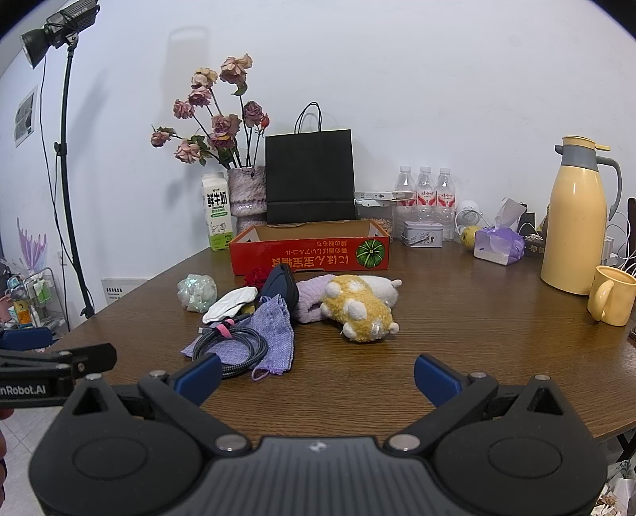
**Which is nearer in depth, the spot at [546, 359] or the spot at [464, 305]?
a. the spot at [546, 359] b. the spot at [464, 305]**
a. the spot at [546, 359]

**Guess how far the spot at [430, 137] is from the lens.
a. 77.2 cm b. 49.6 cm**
a. 77.2 cm

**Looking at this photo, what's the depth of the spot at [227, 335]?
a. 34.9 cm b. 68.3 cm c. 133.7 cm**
a. 34.9 cm

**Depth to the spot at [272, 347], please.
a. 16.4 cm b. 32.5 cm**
b. 32.5 cm

